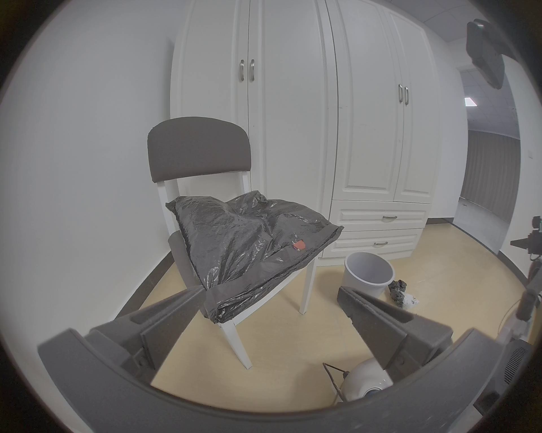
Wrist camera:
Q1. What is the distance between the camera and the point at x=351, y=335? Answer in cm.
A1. 46.4 cm

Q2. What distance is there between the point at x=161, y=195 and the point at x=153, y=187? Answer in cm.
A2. 51.2 cm

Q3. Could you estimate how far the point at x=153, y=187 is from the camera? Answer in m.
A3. 0.737 m

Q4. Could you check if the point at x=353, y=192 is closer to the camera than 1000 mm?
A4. yes

